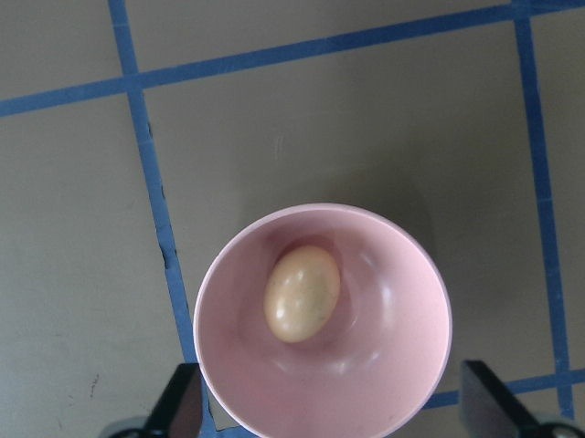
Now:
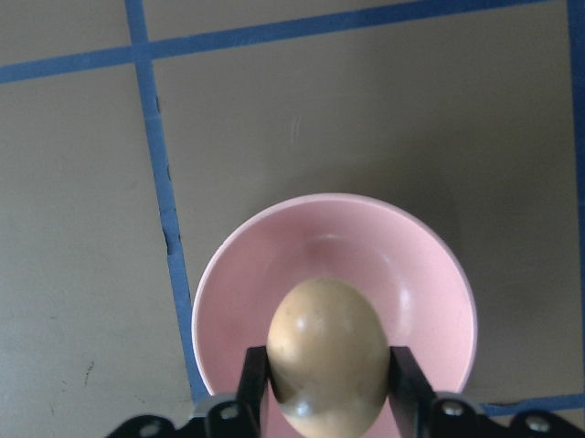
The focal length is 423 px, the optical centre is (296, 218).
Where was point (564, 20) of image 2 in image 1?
[513, 39]
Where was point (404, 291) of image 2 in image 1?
[386, 289]
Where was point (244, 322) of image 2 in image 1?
[241, 327]
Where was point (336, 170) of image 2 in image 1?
[318, 182]
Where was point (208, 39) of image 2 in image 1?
[195, 68]
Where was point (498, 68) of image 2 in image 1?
[458, 84]
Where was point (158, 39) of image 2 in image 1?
[148, 70]
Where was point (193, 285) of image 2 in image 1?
[190, 295]
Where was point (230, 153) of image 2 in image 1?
[220, 171]
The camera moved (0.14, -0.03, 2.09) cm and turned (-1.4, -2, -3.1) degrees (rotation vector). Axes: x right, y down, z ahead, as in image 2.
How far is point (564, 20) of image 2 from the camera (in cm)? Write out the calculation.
Same point in image 1: (513, 39)
Lens distortion: small
With the camera's turn undone = (513, 39) rotated by (1.4, 2, 3.1) degrees = (544, 36)
Shift in x = 544 - 564 = -20 px
Pixels from centre = 544 - 296 = 248 px
Depth = (focal length * move right - pixels from centre * move ahead) / shift = (423 * 0.14 - 248 * 2.09) / (-20) = (59.22 - 518.32) / (-20) = -459.1 / (-20) = 23.0 cm
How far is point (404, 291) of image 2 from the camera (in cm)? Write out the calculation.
Same point in image 1: (386, 289)
Lens distortion: small
With the camera's turn undone = (386, 289) rotated by (1.4, 2, 3.1) degrees = (397, 284)
Shift in x = 397 - 404 = -7 px, too small to triangulate
Estimated depth: about 23.3 cm
